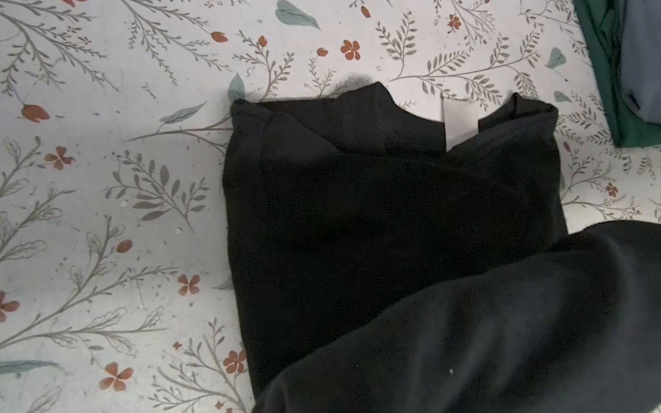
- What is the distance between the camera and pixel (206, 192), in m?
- Approx. 0.245 metres
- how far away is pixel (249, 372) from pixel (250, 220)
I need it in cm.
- Approx. 8.5 centimetres
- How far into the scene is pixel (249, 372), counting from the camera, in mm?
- Approx. 225 millimetres
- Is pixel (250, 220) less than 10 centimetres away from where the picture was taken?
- Nope
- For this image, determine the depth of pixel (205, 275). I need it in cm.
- Approx. 23.3 centimetres
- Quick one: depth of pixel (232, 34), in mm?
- Approx. 275 millimetres
